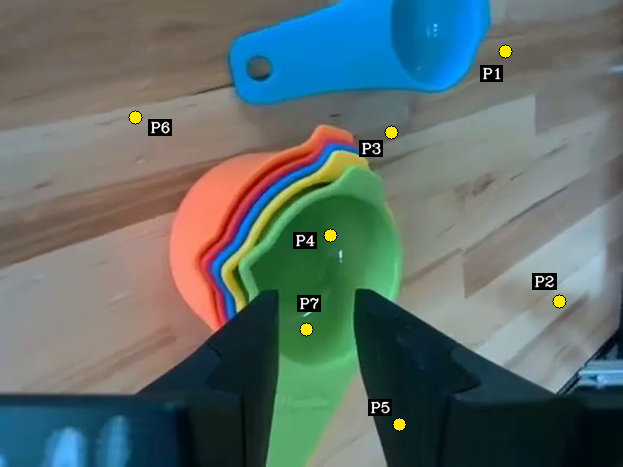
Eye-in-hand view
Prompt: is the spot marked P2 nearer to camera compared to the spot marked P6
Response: Nope.

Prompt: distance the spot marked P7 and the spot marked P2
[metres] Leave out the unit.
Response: 0.370

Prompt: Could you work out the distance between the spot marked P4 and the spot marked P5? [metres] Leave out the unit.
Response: 0.092

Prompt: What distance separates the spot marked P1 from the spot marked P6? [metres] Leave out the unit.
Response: 0.259

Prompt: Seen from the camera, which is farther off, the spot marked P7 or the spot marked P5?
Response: spot marked P7

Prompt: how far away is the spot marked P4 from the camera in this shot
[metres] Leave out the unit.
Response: 0.163

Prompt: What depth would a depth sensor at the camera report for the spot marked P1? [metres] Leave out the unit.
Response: 0.300

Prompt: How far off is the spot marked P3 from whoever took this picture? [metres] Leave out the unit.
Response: 0.245

